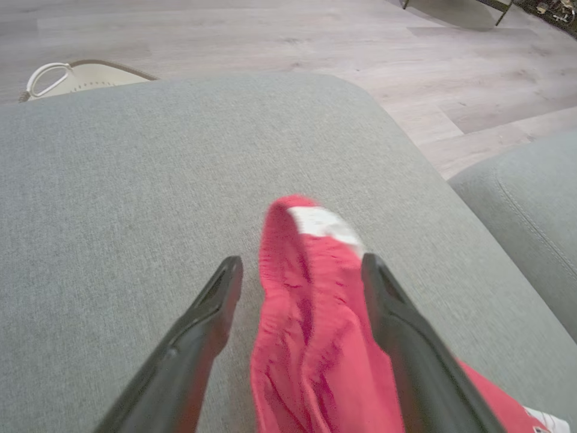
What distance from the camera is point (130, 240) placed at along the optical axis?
0.777 ft

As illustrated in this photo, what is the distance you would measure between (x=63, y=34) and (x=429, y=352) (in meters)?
1.349

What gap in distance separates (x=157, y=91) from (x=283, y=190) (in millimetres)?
205

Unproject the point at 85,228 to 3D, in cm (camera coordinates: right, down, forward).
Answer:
(-16.2, 1.0, 23.9)

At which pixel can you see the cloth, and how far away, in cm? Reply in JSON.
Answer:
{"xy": [302, 312], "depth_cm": 17.4}

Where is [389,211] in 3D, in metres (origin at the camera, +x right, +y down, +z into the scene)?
(0.103, -0.005, 0.300)

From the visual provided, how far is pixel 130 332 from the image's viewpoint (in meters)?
0.198

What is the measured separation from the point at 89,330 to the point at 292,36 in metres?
1.336

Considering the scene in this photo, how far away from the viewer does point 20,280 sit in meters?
0.215

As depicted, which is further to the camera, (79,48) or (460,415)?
(79,48)

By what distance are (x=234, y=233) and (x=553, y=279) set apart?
43.0 centimetres

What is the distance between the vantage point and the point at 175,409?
5.8 cm

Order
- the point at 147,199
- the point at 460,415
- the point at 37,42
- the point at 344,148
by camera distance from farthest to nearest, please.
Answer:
the point at 37,42 > the point at 344,148 > the point at 147,199 > the point at 460,415

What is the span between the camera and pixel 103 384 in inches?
7.09

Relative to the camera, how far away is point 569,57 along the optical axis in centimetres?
186.2

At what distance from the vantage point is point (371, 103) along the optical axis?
1.466 ft

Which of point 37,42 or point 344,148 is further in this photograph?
point 37,42

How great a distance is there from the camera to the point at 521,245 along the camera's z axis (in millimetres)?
405
